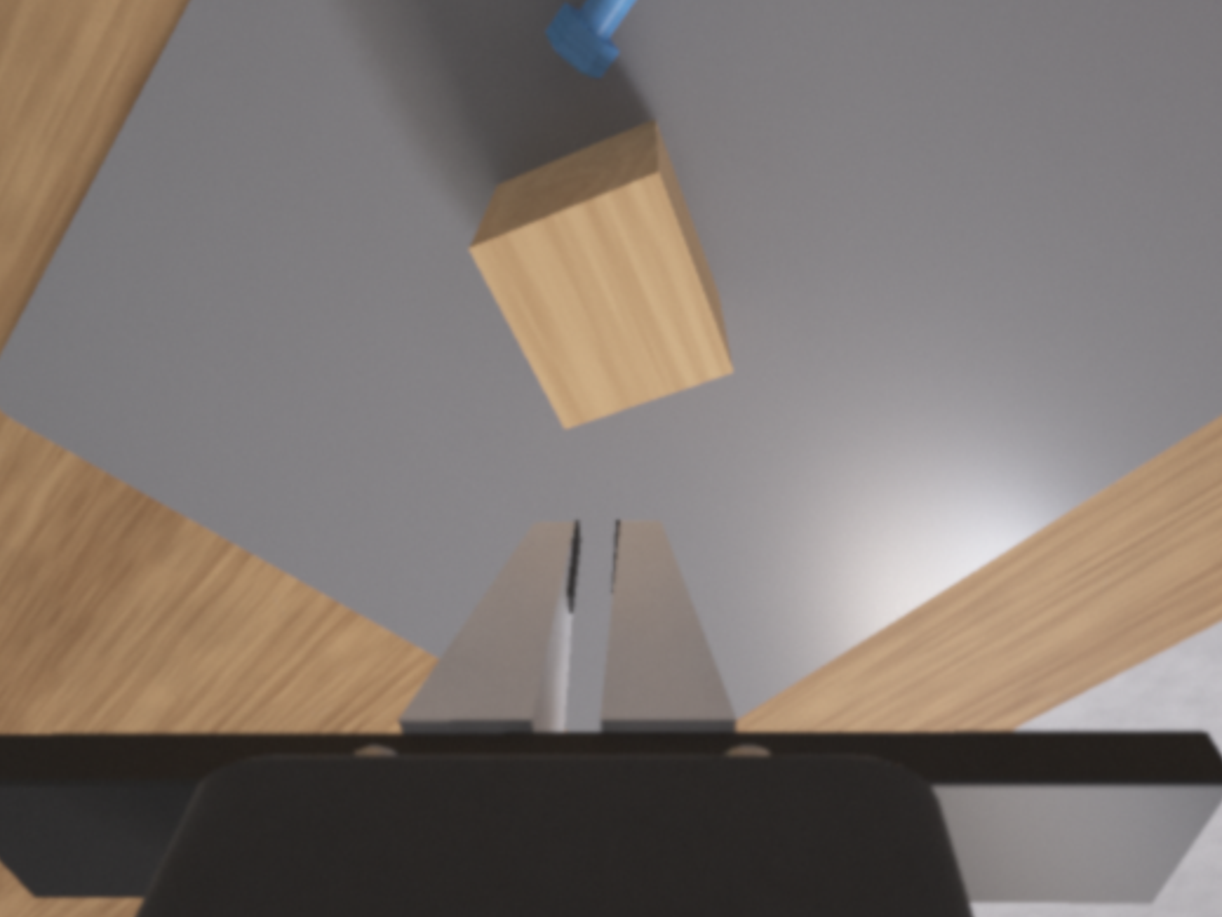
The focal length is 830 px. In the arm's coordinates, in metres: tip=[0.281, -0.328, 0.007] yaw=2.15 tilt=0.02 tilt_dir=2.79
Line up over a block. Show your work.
Block: at (605, 278)
Spot straight below the gripper: (611, 328)
Offset right in the picture ~ 0.000 m
Offset up in the picture ~ 0.011 m
Picture right, in the arm's axes = (cos(yaw), sin(yaw)) = (cos(2.15), sin(2.15)) = (-0.547, 0.837)
Picture up, in the arm's axes = (-sin(yaw), cos(yaw)) = (-0.837, -0.547)
Move = offset right * picture right + offset up * picture up = 0.000 * (-0.547, 0.837) + 0.011 * (-0.837, -0.547) = (-0.009, -0.006) m
New position = tip + move = (0.281, -0.328) + (-0.009, -0.006) = (0.272, -0.334) m
Distance to move = sqrt((-0.009)**2 + (-0.006)**2) = 0.011 m
Lined up already (within 0.02 m)? 0.011 < 0.02, so yes
